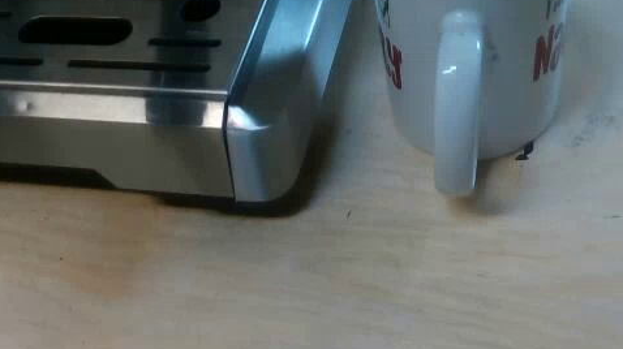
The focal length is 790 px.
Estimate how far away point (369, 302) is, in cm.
33.3
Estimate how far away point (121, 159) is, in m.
0.351
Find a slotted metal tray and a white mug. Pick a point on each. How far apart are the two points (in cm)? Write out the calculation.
Slotted metal tray: at (64, 31), depth: about 37.4 cm
White mug: at (472, 57), depth: about 28.9 cm
Gap across the image: about 18.2 cm
Depth gap = 37.4 - 28.9 = 8.5 cm
Distance = sqrt(gap across the image^2 + depth gap^2) = sqrt(18.2^2 + 8.5^2) = 20.1 cm
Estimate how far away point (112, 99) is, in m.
0.338
